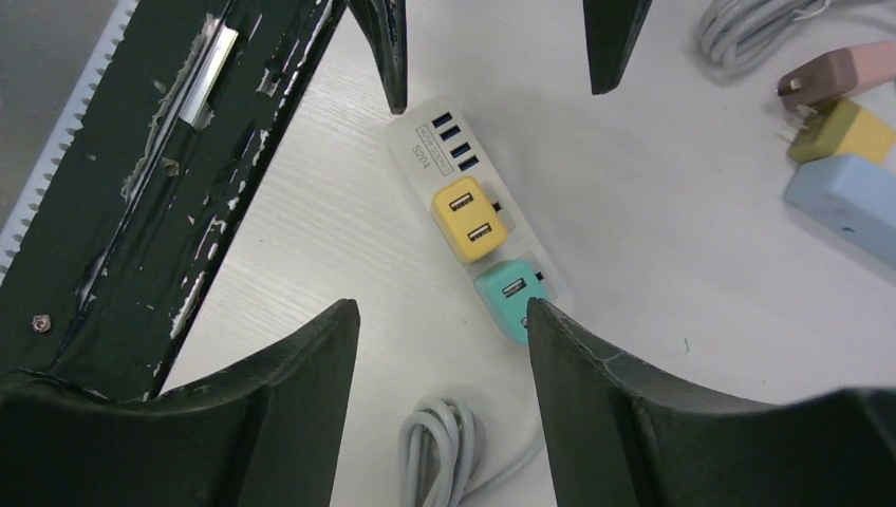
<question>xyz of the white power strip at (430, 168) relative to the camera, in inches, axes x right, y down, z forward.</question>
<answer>(-0.4, -2.1, 10.9)</answer>
